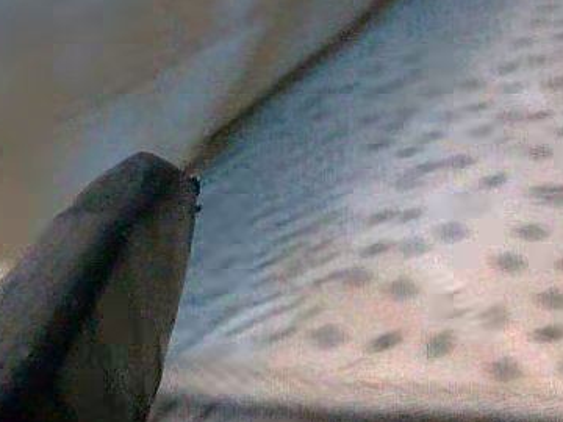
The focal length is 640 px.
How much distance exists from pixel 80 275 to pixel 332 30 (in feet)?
0.682

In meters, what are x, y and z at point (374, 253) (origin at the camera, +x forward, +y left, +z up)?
(0.199, -0.029, -0.013)

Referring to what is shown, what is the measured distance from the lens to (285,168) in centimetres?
22.4

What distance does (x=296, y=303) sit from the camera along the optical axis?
0.190 metres

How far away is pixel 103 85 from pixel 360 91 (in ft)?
0.372

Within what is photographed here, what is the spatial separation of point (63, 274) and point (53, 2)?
0.328ft

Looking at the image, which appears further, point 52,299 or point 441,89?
point 441,89

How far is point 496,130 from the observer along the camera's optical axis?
23.3cm

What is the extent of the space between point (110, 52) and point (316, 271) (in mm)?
85

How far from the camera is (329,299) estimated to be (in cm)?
19.0

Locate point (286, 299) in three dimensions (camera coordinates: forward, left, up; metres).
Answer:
(0.190, -0.002, -0.025)

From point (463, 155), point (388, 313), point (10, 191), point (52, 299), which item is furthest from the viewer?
point (463, 155)

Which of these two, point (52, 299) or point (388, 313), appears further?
point (388, 313)

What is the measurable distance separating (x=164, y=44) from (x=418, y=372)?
0.113 meters

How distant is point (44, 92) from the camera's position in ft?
0.504

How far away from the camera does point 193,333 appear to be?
18.5 cm

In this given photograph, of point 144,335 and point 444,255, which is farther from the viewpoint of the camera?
point 444,255

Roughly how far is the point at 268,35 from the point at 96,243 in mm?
161

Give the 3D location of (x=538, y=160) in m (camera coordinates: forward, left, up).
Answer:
(0.222, -0.093, 0.018)

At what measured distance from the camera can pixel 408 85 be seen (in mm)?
251

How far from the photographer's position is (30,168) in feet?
0.530

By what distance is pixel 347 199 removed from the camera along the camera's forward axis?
21.3 centimetres

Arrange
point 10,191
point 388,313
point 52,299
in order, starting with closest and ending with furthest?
point 52,299 → point 10,191 → point 388,313
